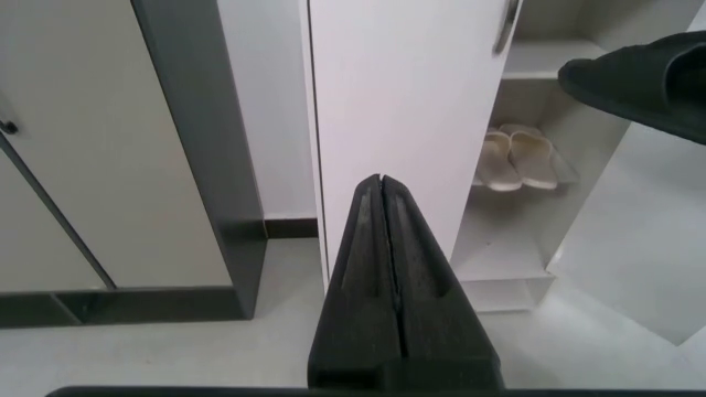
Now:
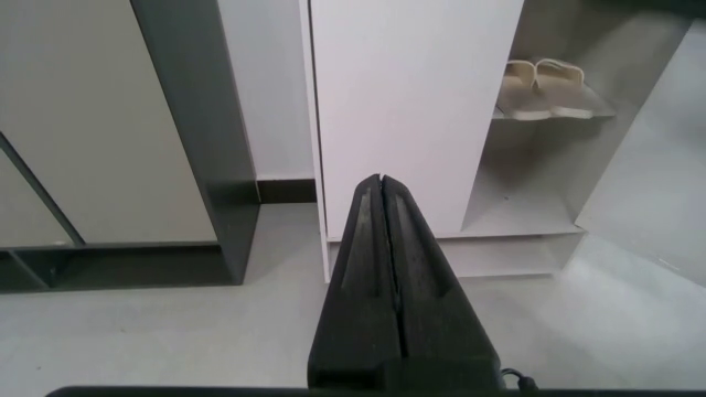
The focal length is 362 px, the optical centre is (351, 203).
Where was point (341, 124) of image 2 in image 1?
[342, 197]
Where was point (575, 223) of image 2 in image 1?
[546, 269]
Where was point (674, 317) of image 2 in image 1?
[634, 350]
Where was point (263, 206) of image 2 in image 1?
[269, 241]
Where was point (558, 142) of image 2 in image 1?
[534, 194]
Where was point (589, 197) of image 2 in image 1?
[557, 250]
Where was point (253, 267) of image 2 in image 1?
[262, 302]
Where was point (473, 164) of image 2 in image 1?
[455, 227]
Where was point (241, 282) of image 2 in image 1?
[251, 317]
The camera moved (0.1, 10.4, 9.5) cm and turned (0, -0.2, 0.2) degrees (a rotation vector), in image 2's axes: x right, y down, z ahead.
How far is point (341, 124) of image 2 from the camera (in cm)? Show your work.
In image 1: (342, 197)
Lens distortion: small
Without the rotation = (342, 197) rotated by (0, 0.2, -0.2) degrees = (343, 197)
Disparity in y = 197 - 124 = 73 px
Pixels from centre = 197 - 203 = -6 px
Depth = (focal length * move down - pixels from centre * move ahead) / disparity = (362 * 10.4 - (-6) * 9.5) / 73 = (3764.8 - (-57)) / 73 = 3821.8 / 73 = 52.4 cm
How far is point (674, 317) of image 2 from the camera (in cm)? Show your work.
In image 1: (634, 350)
Lens distortion: small
Without the rotation = (634, 350) rotated by (0, 0.2, -0.2) degrees = (637, 349)
Disparity in x = 637 - 674 = -37 px
Pixels from centre = 637 - 351 = 286 px
Depth = (focal length * move right - pixels from centre * move ahead) / disparity = (362 * 0.1 - 286 * 9.5) / (-37) = (36.2 - 2717) / (-37) = -2680.8 / (-37) = 72.5 cm
